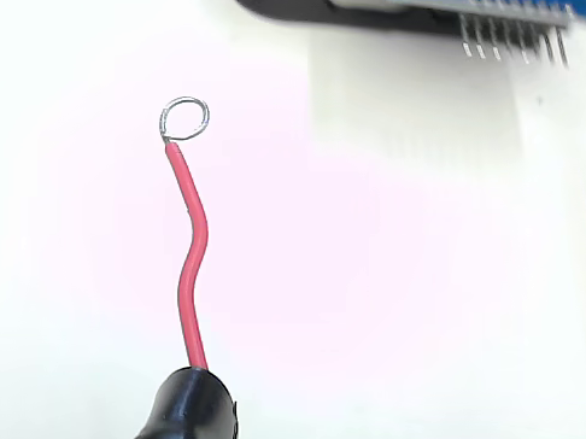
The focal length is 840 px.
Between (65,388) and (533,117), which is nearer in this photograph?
(65,388)

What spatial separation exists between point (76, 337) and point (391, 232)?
12.2cm

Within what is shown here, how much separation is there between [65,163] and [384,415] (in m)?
0.151

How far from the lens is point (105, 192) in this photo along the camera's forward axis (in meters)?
0.304

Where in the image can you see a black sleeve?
[179,426]

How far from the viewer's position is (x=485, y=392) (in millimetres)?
283

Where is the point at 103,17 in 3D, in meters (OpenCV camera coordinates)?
(-0.083, -0.088, 0.345)

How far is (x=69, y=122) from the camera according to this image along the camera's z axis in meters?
0.318

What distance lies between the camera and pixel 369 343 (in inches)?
11.32

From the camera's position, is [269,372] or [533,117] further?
[533,117]

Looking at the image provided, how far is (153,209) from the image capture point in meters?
0.303

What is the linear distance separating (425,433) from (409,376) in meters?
0.021

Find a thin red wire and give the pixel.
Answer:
[193, 253]

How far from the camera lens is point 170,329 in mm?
282

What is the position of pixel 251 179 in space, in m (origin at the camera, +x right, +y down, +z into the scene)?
(-0.016, -0.015, 0.314)

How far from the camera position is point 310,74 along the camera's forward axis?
342mm

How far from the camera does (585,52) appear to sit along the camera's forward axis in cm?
37.1

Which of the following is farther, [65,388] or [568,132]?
[568,132]

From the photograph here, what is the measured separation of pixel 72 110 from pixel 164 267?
7.9 cm
